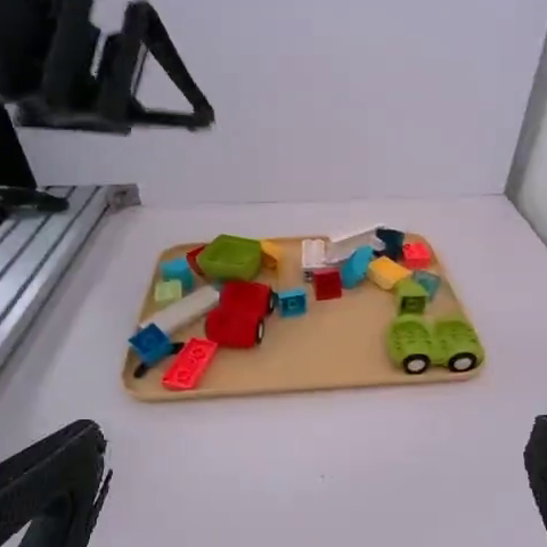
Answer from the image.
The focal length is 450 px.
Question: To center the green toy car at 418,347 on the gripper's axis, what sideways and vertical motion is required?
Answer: Right: 10.4 cm, then down: 19.0 cm.

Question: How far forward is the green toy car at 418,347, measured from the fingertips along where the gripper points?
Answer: 31.2 cm.

